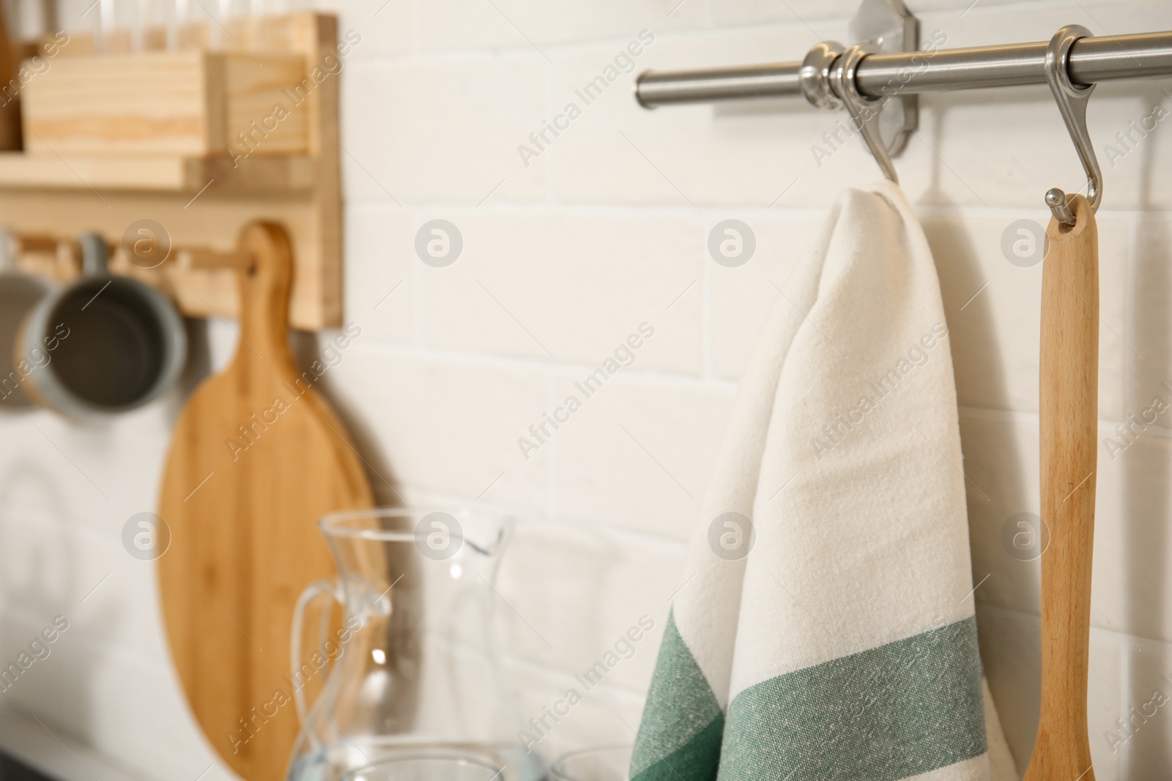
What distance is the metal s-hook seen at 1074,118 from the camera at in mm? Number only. 686
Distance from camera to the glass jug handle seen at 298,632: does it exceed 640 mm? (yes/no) Yes.
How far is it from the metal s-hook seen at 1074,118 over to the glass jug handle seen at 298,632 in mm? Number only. 506
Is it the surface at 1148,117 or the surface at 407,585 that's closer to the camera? surface at 1148,117
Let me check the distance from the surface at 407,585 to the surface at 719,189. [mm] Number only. 272
